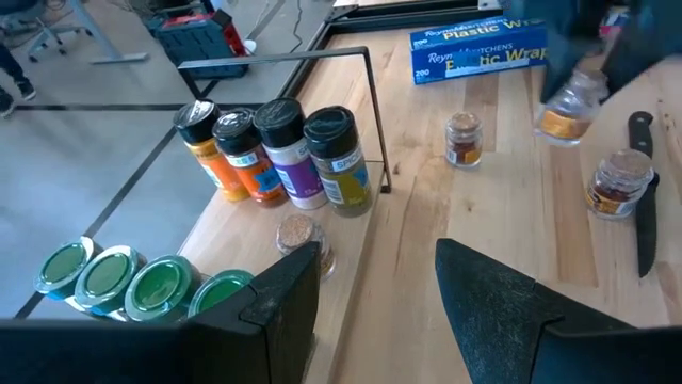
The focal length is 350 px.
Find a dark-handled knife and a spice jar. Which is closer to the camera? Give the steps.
Dark-handled knife: pixel (640, 121), depth ≈ 38.1 cm
Spice jar: pixel (623, 174), depth ≈ 29.2 cm
Compare the depths: 29.2 < 38.1
Closer: spice jar
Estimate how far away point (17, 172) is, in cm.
223.9
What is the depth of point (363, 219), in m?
0.340
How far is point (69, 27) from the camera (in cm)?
360.2
